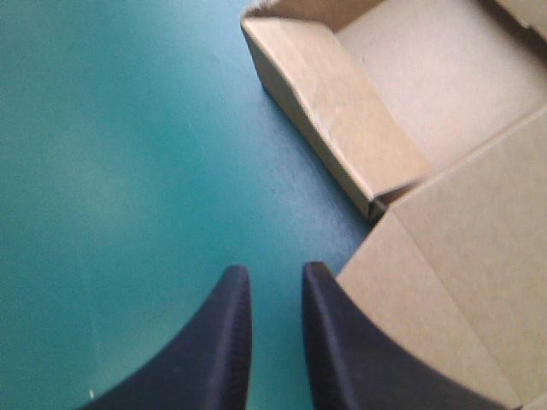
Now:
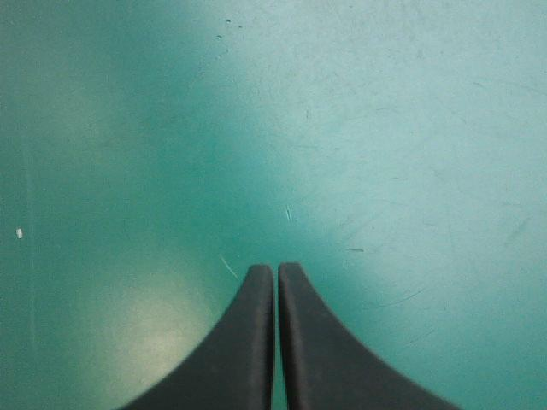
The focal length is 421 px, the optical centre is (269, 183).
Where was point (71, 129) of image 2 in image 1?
[133, 311]
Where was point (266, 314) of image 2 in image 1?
on the gripper
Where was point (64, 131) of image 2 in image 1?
[127, 312]
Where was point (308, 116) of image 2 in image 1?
hidden
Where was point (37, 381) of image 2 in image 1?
out of view
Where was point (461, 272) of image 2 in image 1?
out of view
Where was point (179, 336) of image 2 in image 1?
out of view
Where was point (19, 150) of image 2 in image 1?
[91, 330]
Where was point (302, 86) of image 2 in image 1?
hidden
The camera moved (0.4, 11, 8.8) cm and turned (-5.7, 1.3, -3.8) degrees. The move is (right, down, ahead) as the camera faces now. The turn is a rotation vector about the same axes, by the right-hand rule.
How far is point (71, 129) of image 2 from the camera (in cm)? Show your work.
In image 1: (133, 311)
Lens distortion: small
Without the rotation = (133, 311) rotated by (5.7, -1.3, 3.8) degrees = (119, 258)
Disparity in y = 258 - 129 = 129 px
Pixels from centre = 258 - 183 = 75 px
Depth = (focal length · move down - pixels from centre · move ahead) / disparity = (421 · 11 - 75 · 8.8) / 129 = (4631 - 660) / 129 = 3971 / 129 = 30.8 cm
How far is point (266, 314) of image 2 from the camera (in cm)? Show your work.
In image 1: it moves with the camera, so can't triangulate
Depth ≈ 9.0 cm
